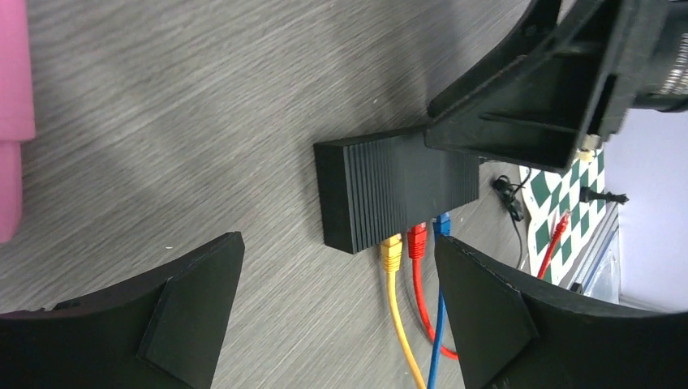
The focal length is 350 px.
Is the gripper lined up with the red plug located at (416,234) to within 4.4 cm? Write 1 for yes and 0 for no.
0

The red plug located at (416,234) — how far ahead of the fingertips along the approach axis? Roughly is fine.
roughly 6 cm

